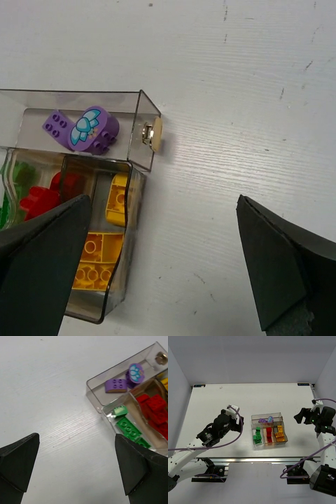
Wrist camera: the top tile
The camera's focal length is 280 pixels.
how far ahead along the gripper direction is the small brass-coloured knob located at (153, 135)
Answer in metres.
About 0.141 m.
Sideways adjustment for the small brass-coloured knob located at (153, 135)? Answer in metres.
About 0.019 m left, I think.
